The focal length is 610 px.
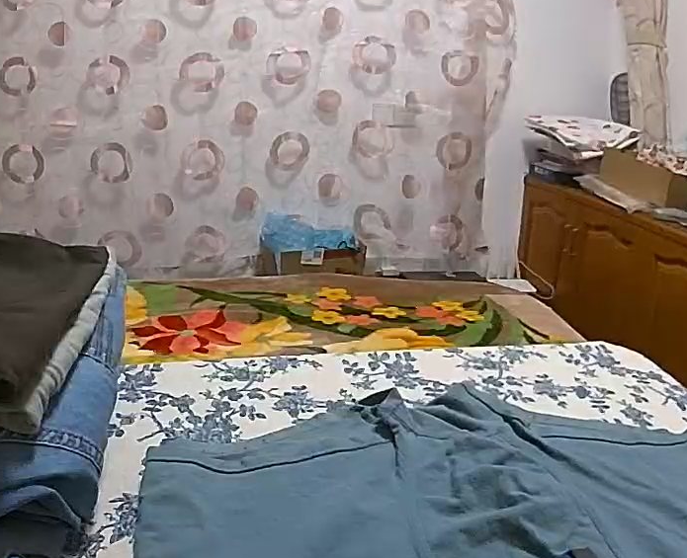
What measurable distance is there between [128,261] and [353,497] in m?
1.997

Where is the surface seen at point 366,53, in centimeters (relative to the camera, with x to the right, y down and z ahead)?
(9.7, -85.8, 221.0)

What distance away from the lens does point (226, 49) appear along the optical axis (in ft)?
6.819

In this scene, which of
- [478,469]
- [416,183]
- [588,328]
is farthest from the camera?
[416,183]

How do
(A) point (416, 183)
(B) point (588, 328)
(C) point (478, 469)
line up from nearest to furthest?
(C) point (478, 469) → (B) point (588, 328) → (A) point (416, 183)

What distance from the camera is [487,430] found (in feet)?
1.437

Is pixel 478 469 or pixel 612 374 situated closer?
pixel 478 469

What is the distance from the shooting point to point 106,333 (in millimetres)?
392

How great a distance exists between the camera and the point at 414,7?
2199mm

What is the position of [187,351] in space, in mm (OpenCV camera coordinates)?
(-292, 132, 1116)

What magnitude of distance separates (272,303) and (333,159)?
99.1 cm

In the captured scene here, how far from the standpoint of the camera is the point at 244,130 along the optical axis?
7.138 feet

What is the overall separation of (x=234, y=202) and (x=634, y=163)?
57.54 inches

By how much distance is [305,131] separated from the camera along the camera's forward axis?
2232 millimetres

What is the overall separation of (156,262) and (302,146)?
691 mm

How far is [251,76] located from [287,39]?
7.64 inches

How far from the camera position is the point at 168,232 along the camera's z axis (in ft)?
7.191

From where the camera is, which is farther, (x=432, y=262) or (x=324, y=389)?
(x=432, y=262)

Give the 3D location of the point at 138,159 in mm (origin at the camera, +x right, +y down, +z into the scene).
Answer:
(-722, -450, 2097)

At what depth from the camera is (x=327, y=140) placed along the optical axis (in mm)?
2261

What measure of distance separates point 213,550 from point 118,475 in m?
0.105

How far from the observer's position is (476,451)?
40.7cm

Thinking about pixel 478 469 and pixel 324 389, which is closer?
pixel 478 469
